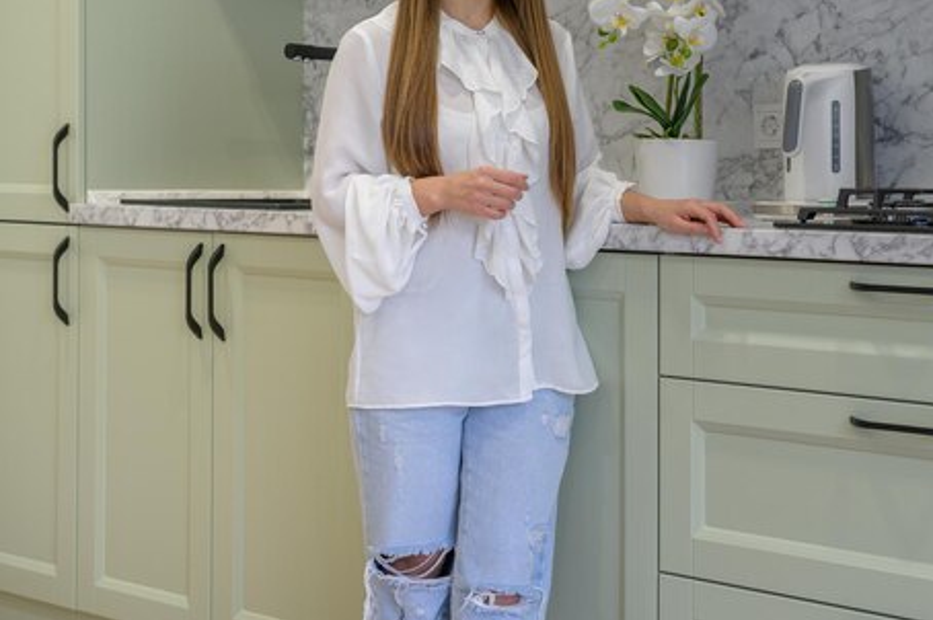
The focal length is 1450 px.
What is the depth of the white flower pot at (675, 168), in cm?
237.5
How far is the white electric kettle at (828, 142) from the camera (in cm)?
235.4
